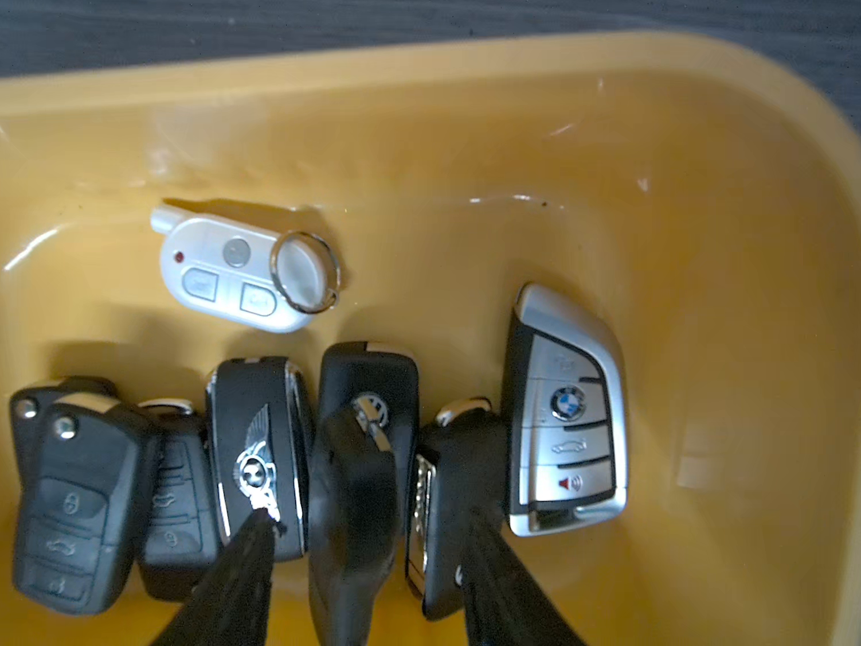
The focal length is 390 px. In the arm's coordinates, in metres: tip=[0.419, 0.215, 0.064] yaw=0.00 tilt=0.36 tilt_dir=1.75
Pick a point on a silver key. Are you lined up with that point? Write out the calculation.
Silver key: pixel (566, 411)
Spot straight below the gripper: (381, 524)
Error right in the picture ≈ 0.054 m
Error up in the picture ≈ 0.018 m
Picture right, in the arm's axes = (cos(yaw), sin(yaw)) = (cos(0.00), sin(0.00)) = (1.000, 0.000)
Picture up, in the arm's axes = (-sin(yaw), cos(yaw)) = (0.000, 1.000)
Move = error right · picture right + error up · picture up = 0.054 · (1.000, 0.000) + 0.018 · (0.000, 1.000) = (0.054, 0.018) m
Goal = tip + move = (0.419, 0.215) + (0.054, 0.018) = (0.473, 0.233) m
Length of the move = √(0.054² + 0.018²) = 0.057 m
Lined up (within 0.02 m)? 0.057 ≥ 0.02, so no
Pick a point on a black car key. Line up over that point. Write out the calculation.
Black car key: pixel (351, 494)
Spot straight below the gripper: (381, 524)
Error right in the picture ≈ -0.007 m
Error up in the picture ≈ 0.011 m
Picture right, in the arm's axes = (cos(yaw), sin(yaw)) = (cos(0.00), sin(0.00)) = (1.000, 0.000)
Picture up, in the arm's axes = (-sin(yaw), cos(yaw)) = (0.000, 1.000)
Move = error right · picture right + error up · picture up = -0.007 · (1.000, 0.000) + 0.011 · (0.000, 1.000) = (-0.007, 0.011) m
Goal = tip + move = (0.419, 0.215) + (-0.007, 0.011) = (0.412, 0.226) m
Length of the move = √((-0.007)² + 0.011²) = 0.013 m
Already lined up (within 0.02 m)? 0.013 < 0.02, so yes
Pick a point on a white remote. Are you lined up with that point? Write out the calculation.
White remote: pixel (244, 275)
Spot straight below the gripper: (381, 524)
Error right in the picture ≈ -0.045 m
Error up in the picture ≈ 0.056 m
Picture right, in the arm's axes = (cos(yaw), sin(yaw)) = (cos(0.00), sin(0.00)) = (1.000, 0.000)
Picture up, in the arm's axes = (-sin(yaw), cos(yaw)) = (0.000, 1.000)
Move = error right · picture right + error up · picture up = -0.045 · (1.000, 0.000) + 0.056 · (0.000, 1.000) = (-0.045, 0.056) m
Goal = tip + move = (0.419, 0.215) + (-0.045, 0.056) = (0.374, 0.271) m
Length of the move = √((-0.045)² + 0.056²) = 0.072 m
Lined up (within 0.02 m)? 0.072 ≥ 0.02, so no
